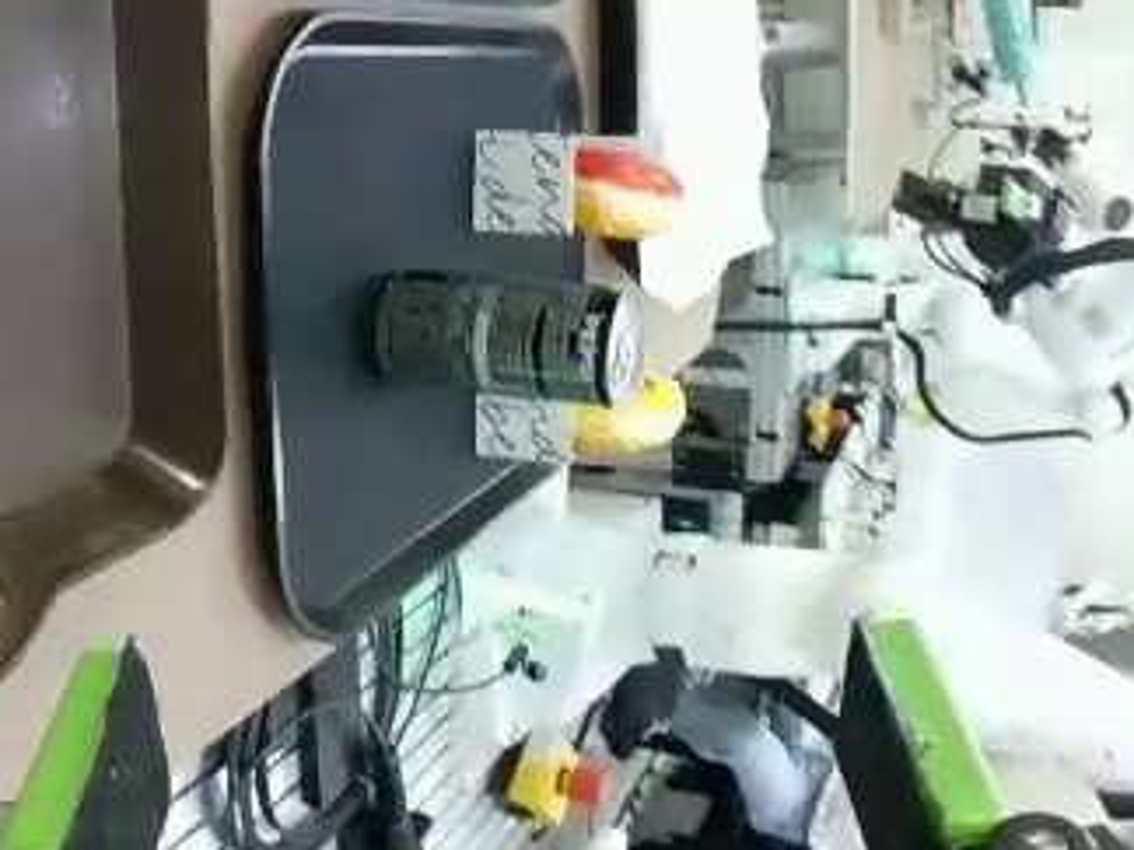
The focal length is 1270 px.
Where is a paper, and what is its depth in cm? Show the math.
Pixel: (523, 169)
Edges: (523, 131), (523, 232)
Span in pixels = 232 - 131 = 101 px
Actual span: about 5.2 cm
Distance = focal length * actual span / span in pixels = 1270 * 5.2 / 101 = 65.4 cm
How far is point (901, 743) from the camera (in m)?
0.099
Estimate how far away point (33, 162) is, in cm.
36.1
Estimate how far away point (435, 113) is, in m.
0.596
